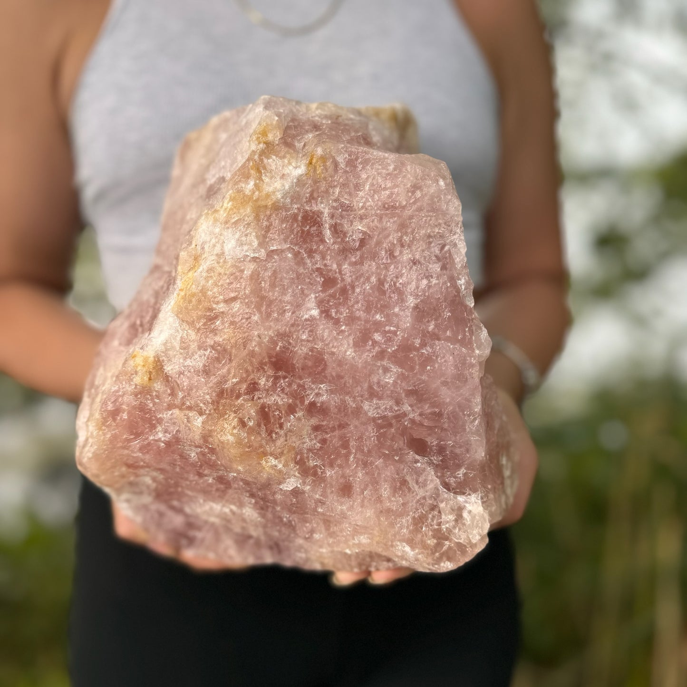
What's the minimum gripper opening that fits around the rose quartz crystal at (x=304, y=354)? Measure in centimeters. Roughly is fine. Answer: Approximately 24 centimeters.
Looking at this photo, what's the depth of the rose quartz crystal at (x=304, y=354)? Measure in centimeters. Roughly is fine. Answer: Depth: 55 centimeters.
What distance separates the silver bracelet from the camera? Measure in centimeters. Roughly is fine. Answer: 76 centimeters, roughly.
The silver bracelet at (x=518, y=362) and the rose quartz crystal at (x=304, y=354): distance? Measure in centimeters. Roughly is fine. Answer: Just about 26 centimeters.
